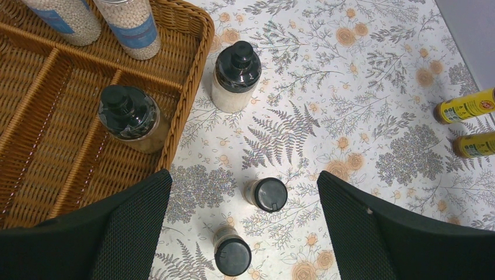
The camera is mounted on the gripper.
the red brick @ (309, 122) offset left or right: not in the image
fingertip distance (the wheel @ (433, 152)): not visible
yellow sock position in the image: not in view
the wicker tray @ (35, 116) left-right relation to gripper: left
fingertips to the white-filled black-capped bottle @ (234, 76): 18.6 centimetres
